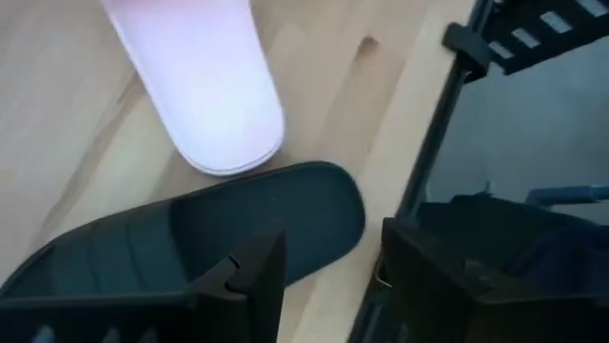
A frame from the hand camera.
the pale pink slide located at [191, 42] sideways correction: Left 93 millimetres
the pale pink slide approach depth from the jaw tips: 140 millimetres
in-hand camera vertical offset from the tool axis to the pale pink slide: Up 70 millimetres
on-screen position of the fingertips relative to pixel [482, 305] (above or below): Above
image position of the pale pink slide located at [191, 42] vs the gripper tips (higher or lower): Higher
